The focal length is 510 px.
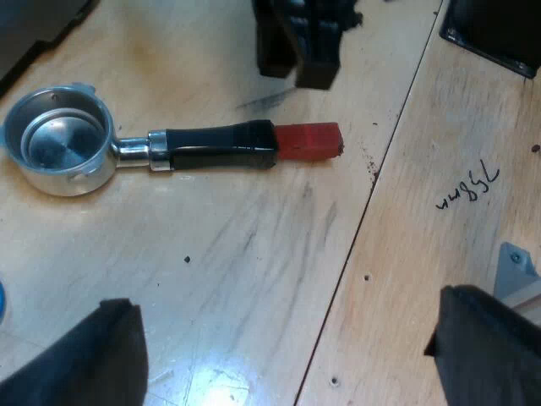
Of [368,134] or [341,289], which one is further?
[368,134]

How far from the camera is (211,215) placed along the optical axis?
0.334 metres

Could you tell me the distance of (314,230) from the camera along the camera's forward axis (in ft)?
1.129

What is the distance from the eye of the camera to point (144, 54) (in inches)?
15.10

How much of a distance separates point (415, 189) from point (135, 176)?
7.82 inches

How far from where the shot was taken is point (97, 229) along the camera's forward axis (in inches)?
12.38

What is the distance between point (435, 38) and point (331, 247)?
0.785 feet

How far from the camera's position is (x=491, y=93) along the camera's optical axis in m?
0.442

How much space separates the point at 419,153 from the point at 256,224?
14.5cm

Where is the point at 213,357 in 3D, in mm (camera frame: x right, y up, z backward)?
(-36, -81, -294)

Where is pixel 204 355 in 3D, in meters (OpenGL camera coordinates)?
(-0.042, -0.080, -0.293)

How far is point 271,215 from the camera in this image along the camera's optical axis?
343mm

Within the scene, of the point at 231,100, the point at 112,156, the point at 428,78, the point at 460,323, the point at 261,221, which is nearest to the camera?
the point at 460,323

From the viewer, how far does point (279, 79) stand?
400 mm

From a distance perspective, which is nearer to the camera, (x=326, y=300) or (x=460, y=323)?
(x=460, y=323)

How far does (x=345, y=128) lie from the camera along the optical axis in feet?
1.282

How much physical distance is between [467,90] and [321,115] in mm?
138

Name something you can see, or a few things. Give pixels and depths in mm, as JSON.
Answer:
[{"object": "grey bracket", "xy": [516, 266], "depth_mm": 365}, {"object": "wooden table", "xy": [254, 271], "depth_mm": 322}, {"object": "metal holder", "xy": [59, 139], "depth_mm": 312}]
